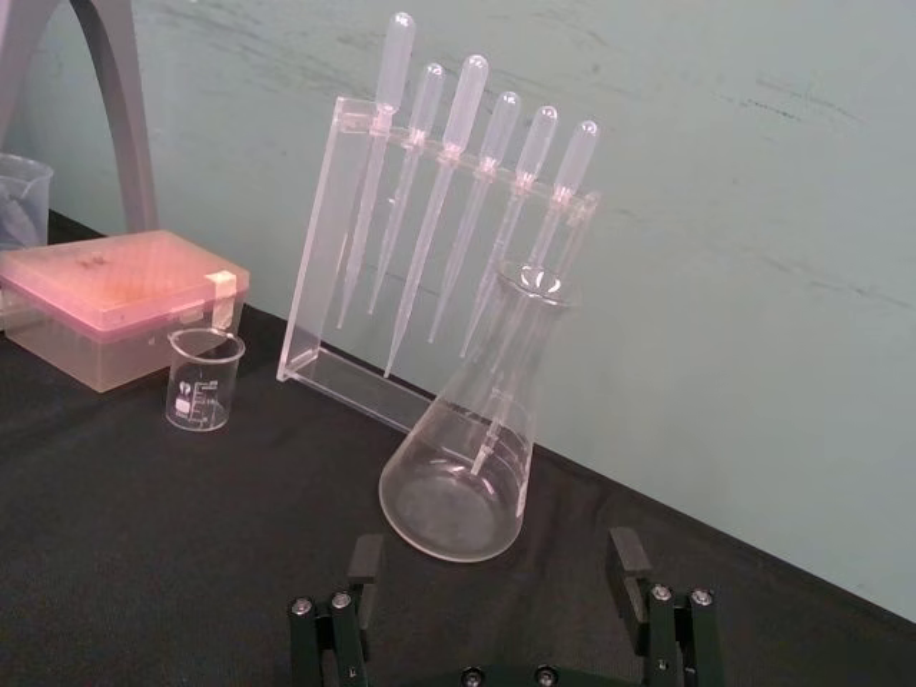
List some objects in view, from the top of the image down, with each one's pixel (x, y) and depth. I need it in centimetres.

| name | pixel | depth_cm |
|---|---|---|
| gray plastic stand | [106, 25] | 32.6 |
| plastic transfer pipette | [401, 30] | 30.4 |
| plastic transfer pipette | [474, 73] | 30.6 |
| plastic transfer pipette | [428, 95] | 32.2 |
| plastic transfer pipette | [504, 116] | 31.3 |
| plastic transfer pipette | [536, 148] | 31.6 |
| plastic transfer pipette | [574, 163] | 31.2 |
| small glass beaker | [25, 183] | 38.3 |
| plastic transfer pipette | [15, 222] | 39.4 |
| clear plastic container | [103, 311] | 30.4 |
| small glass beaker | [202, 379] | 31.0 |
| clear acrylic pipette rack | [328, 385] | 40.0 |
| plastic transfer pipette | [500, 402] | 28.9 |
| glass conical flask | [455, 487] | 32.7 |

